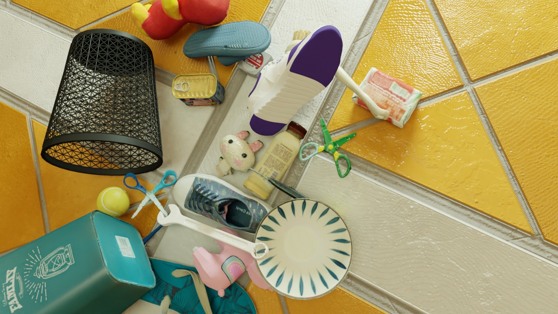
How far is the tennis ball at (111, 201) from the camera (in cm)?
84.2
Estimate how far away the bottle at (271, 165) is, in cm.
79.1
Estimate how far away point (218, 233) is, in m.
0.741
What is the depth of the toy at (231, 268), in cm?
75.4
